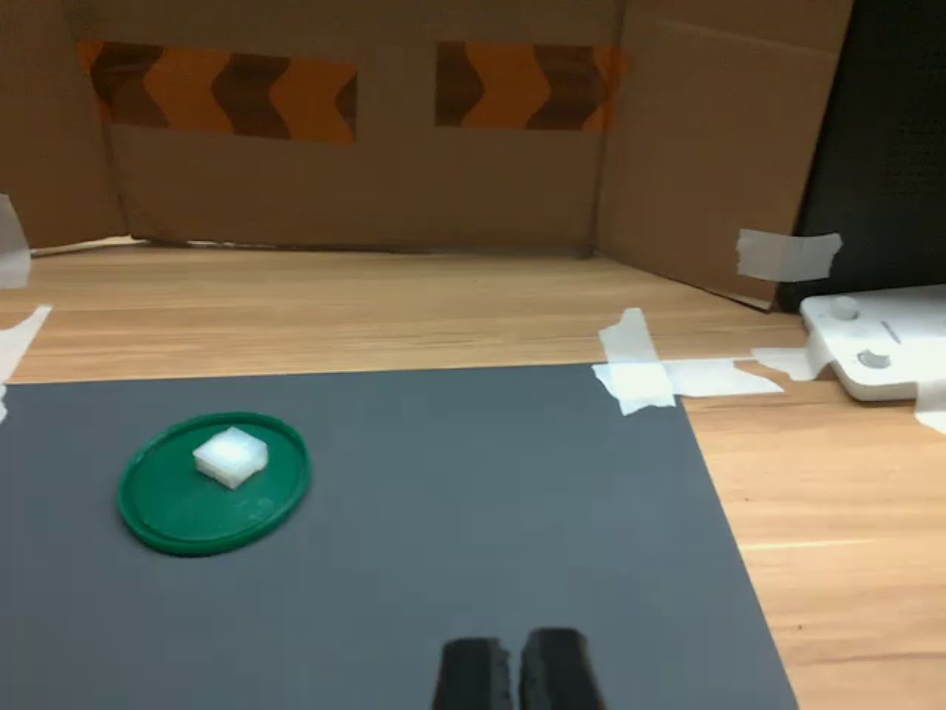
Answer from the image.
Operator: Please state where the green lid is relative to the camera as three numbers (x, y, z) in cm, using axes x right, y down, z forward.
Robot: (-14.0, 7.1, 42.1)
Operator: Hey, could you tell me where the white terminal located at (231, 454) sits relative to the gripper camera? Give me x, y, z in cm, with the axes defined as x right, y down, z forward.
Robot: (-11.8, 4.7, 43.6)
